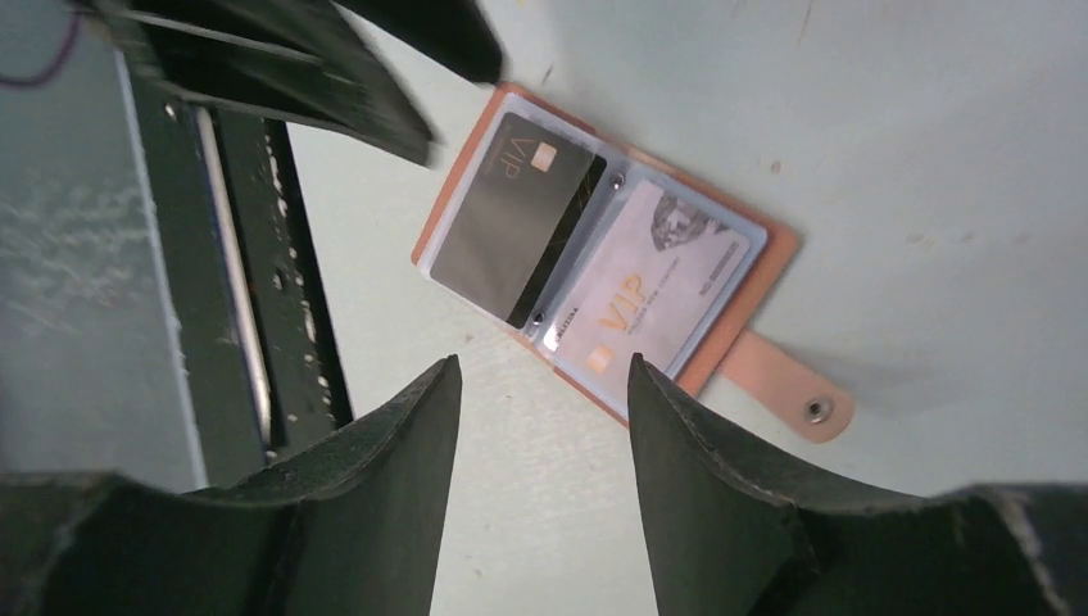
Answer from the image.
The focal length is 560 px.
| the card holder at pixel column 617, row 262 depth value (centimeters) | 23.8 |
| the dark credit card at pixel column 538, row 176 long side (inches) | 3.4 |
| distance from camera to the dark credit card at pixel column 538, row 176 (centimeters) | 24.6 |
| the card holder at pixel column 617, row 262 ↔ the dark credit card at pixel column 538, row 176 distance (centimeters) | 5.2 |
